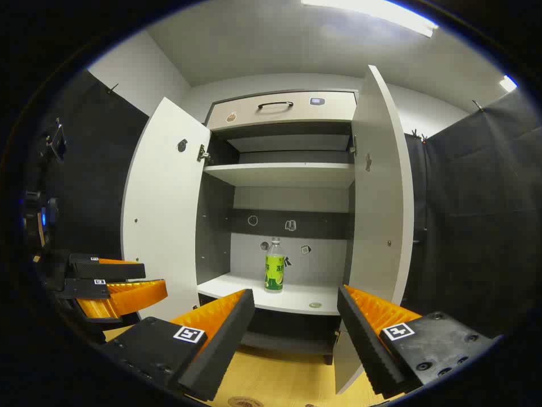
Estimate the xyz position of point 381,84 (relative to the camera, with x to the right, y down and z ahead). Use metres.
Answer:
(0.169, -0.225, 0.190)

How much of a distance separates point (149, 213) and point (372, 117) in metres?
0.528

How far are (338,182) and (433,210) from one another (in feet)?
2.466

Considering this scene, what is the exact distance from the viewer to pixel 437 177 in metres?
0.740

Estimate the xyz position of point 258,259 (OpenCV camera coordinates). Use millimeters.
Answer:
(-57, 264, 721)

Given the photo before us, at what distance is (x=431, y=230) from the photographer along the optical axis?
742 mm

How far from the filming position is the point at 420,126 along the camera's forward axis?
39.81 inches

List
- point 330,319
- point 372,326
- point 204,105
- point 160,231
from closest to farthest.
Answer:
point 372,326
point 160,231
point 330,319
point 204,105

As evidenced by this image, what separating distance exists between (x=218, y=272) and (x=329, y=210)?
0.523 m

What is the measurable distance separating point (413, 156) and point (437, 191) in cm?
31.7

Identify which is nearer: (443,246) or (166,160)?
(166,160)

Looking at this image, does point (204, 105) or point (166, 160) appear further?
point (204, 105)

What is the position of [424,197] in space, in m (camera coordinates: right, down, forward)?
(0.946, -0.054, 0.825)

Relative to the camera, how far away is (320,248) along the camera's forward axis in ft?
2.152

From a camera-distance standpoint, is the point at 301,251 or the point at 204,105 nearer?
the point at 301,251

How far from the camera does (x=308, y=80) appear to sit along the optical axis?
4.731 feet

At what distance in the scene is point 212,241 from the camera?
2.088 feet

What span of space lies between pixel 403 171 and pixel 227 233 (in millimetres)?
689

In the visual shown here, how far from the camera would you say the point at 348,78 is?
4.407 ft

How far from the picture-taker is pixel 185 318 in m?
0.085

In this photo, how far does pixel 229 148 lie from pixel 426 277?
1.315m

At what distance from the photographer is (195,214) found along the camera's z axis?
53.9cm

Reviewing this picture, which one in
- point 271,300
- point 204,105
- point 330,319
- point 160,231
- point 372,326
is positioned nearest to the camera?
point 372,326
